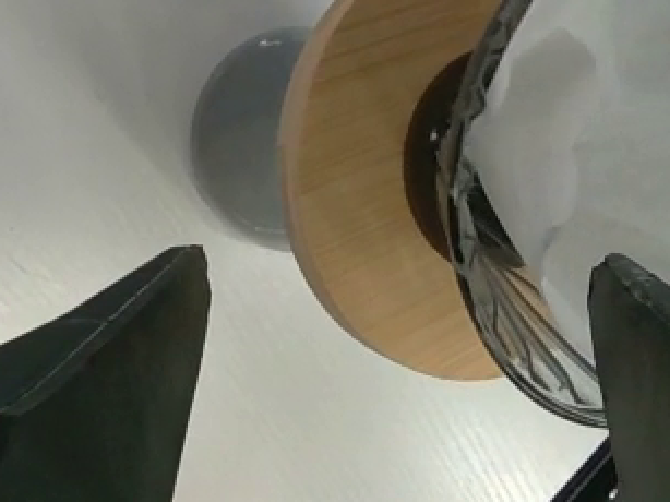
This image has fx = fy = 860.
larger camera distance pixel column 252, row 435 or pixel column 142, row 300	pixel column 252, row 435
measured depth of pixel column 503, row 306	6 inches
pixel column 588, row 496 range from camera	18 inches
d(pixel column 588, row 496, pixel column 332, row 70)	14 inches
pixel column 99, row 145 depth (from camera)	12 inches
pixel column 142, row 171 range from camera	13 inches
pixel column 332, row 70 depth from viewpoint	8 inches
